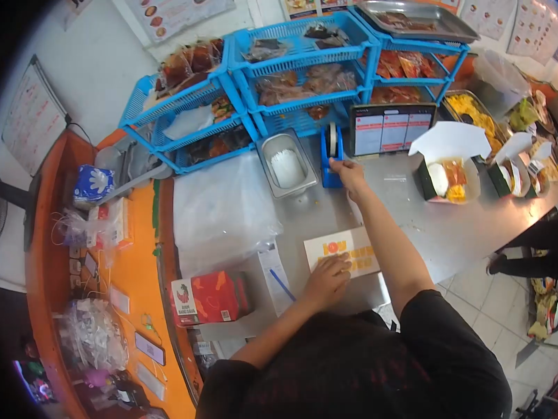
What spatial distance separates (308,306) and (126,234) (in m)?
0.66

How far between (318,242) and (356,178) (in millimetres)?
165

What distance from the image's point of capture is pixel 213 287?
0.43 meters

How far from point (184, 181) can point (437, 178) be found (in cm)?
74.1

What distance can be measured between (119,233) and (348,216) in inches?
30.35

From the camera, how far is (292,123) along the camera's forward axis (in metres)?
0.64

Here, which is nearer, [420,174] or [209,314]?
[209,314]

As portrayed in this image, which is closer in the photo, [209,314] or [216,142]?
[209,314]

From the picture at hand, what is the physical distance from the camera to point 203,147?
0.67 metres

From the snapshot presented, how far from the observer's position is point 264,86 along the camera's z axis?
50.5 cm

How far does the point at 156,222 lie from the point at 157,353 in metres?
0.46

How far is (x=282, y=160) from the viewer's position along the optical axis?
1.912ft

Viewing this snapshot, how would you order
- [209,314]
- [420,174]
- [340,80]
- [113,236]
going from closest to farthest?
1. [209,314]
2. [340,80]
3. [420,174]
4. [113,236]

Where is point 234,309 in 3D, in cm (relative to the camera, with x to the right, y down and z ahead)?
(-10.0, 20.8, 41.1)

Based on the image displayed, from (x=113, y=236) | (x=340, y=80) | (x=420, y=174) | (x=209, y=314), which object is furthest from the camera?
(x=113, y=236)

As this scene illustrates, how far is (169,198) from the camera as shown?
70.3 centimetres

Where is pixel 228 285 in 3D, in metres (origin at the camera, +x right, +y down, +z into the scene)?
(-0.111, 0.160, 0.433)

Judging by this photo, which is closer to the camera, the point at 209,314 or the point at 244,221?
the point at 209,314

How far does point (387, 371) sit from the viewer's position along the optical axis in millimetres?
173

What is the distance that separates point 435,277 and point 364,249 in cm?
23.8

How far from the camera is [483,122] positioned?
460 mm

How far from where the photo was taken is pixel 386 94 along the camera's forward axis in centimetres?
56.0

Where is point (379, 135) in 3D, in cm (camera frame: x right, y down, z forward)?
(26.0, -20.2, 50.2)
